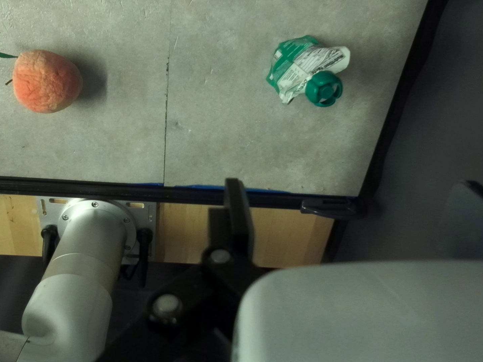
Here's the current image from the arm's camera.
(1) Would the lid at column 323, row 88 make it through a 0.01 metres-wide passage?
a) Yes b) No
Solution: b
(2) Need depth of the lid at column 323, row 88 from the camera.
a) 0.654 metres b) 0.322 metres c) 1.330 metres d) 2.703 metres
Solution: b
